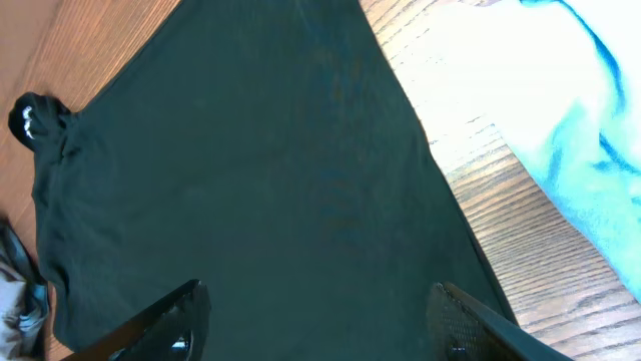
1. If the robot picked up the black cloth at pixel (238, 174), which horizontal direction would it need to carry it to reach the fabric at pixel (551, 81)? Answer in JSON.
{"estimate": "right"}
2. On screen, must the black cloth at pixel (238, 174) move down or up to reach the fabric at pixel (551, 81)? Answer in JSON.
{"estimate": "up"}
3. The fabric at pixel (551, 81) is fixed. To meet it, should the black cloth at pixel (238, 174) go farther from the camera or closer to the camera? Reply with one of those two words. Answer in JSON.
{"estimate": "closer"}
